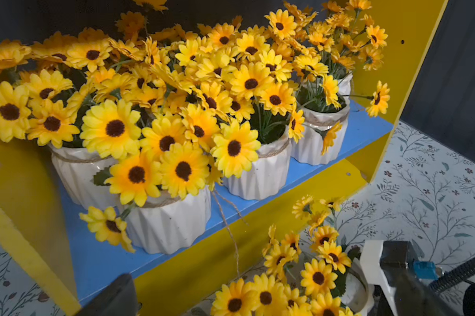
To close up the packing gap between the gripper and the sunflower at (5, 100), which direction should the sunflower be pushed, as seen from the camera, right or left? right
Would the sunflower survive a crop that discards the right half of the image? yes
